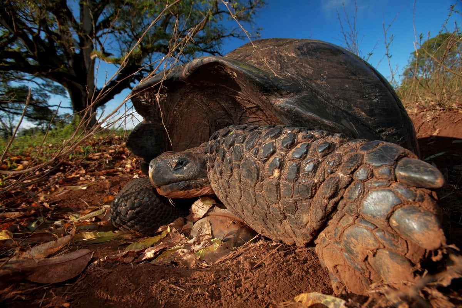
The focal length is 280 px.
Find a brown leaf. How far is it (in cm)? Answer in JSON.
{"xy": [49, 267], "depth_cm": 50.1}
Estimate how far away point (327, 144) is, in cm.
47.7
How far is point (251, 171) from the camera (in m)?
0.53
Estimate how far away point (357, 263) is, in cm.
41.6
